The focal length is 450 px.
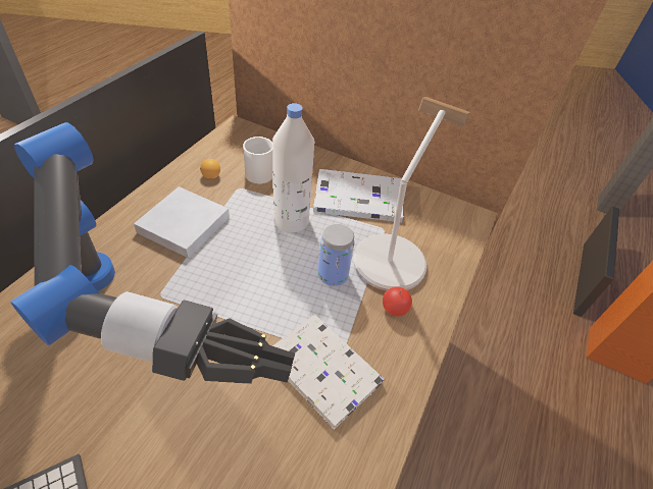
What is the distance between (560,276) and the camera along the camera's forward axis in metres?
1.997

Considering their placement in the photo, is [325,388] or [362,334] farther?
[362,334]

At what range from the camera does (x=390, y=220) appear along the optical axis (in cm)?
114.6

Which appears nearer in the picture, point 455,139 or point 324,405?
point 324,405

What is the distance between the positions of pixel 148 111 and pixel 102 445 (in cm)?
83.7

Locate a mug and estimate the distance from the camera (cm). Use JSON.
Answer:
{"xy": [258, 163], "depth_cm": 115.9}

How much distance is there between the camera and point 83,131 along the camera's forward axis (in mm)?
1046

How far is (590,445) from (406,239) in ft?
3.430

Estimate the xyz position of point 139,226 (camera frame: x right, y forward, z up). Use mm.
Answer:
(-425, 1026, 41)

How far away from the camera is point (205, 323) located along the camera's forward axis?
1.834 ft

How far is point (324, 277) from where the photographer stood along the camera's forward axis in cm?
97.4

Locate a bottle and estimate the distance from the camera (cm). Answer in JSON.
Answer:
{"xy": [292, 172], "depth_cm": 95.9}

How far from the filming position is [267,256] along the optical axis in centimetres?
103.6

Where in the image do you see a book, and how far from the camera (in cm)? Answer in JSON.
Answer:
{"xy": [357, 195], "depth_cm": 117.8}

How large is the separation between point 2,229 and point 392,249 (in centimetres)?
83.2

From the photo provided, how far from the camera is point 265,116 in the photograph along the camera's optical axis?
4.632ft

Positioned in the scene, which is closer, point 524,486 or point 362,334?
point 362,334

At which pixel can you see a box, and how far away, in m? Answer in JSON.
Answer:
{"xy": [182, 221], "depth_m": 1.046}

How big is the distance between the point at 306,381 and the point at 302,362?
0.039 meters

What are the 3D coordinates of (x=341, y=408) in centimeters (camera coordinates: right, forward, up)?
(2.6, 78.9, -28.6)

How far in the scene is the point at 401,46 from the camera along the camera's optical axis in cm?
107.4
